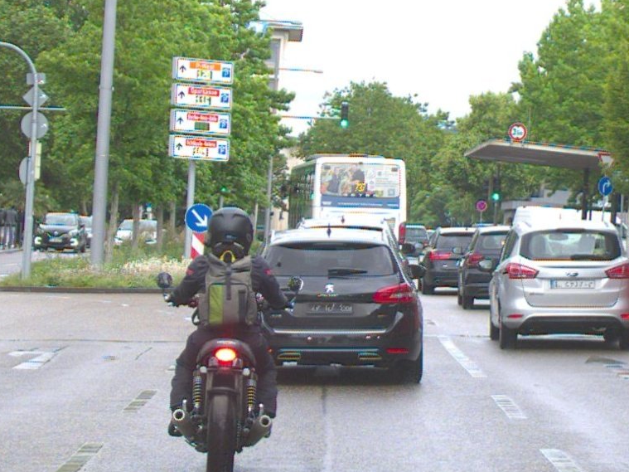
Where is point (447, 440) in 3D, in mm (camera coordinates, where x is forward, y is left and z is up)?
(20345, -956, -1455)

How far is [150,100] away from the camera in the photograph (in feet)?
212

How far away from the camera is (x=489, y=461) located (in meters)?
18.3

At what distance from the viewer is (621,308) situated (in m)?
33.8

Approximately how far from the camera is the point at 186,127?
6509 cm

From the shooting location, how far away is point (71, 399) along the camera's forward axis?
78.6 ft

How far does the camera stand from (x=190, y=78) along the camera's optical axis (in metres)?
65.0

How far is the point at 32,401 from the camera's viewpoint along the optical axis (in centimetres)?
2371

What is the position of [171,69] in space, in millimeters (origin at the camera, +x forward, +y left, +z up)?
(64740, 3270, 3771)

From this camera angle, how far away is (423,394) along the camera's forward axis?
25566 millimetres

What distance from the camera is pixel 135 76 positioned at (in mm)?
62590
